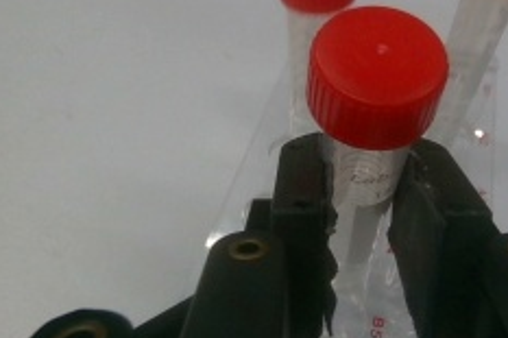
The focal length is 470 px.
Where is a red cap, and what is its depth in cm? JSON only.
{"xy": [380, 64], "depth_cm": 6.7}
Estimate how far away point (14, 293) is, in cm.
19.5
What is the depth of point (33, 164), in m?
0.23
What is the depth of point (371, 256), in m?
0.11
